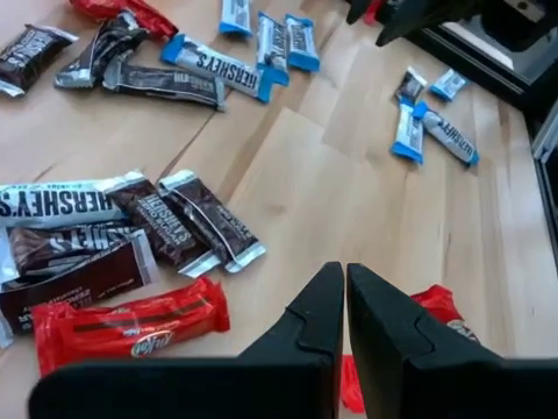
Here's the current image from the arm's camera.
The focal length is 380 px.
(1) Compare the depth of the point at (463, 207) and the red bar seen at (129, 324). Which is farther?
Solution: the point at (463, 207)
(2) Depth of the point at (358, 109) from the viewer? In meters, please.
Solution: 0.382 meters
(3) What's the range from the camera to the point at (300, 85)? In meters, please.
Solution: 0.367 meters
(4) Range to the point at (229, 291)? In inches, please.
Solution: 8.9 inches
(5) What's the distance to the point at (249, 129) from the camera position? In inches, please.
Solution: 12.1 inches
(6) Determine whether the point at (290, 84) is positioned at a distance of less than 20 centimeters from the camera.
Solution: no
